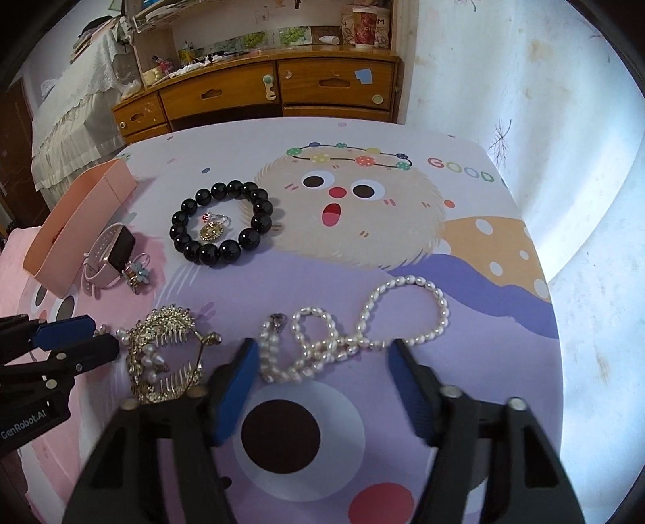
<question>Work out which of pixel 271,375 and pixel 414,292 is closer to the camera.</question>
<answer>pixel 271,375</answer>
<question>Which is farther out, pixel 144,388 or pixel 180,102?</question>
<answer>pixel 180,102</answer>
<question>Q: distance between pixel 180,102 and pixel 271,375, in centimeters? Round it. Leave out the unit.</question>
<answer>99</answer>
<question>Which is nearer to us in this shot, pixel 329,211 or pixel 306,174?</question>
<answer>pixel 329,211</answer>
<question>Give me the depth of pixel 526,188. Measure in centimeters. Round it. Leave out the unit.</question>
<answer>17</answer>
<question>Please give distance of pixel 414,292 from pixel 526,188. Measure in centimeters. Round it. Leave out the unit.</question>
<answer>18</answer>
